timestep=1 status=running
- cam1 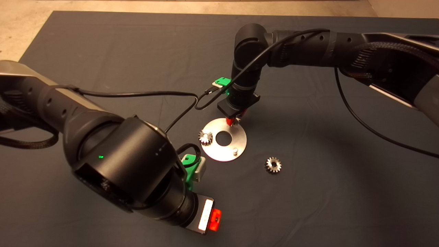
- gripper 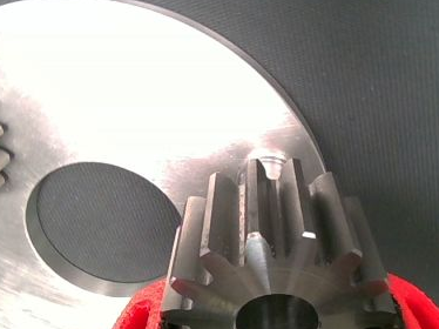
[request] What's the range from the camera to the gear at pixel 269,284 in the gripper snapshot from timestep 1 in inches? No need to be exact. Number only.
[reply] 3
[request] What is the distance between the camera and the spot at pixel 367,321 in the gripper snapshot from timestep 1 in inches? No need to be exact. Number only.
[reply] 3
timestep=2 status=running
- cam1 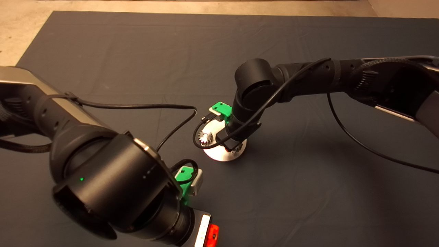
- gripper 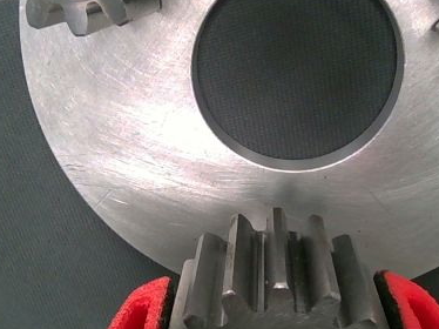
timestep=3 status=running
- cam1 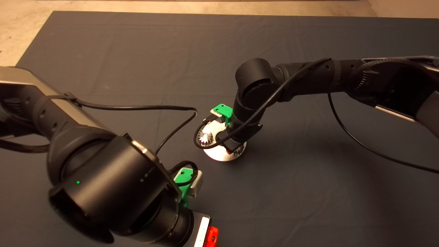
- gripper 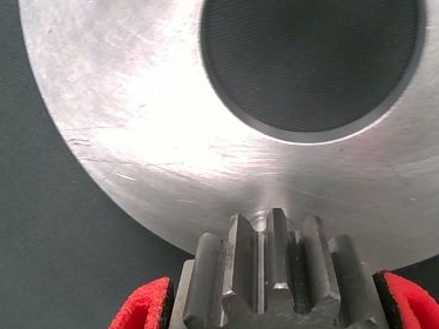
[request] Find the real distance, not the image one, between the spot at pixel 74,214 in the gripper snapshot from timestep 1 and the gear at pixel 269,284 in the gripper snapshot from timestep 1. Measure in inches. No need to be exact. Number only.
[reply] 4
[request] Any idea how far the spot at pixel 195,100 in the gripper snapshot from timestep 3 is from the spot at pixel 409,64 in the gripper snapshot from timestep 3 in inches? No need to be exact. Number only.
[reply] 2
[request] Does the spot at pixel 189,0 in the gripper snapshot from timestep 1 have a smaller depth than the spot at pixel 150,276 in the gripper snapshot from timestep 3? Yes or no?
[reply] yes
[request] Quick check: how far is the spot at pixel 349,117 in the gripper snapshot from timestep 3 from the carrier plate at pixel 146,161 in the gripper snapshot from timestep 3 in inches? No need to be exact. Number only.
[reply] 2
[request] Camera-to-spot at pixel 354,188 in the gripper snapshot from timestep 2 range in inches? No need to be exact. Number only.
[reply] 5
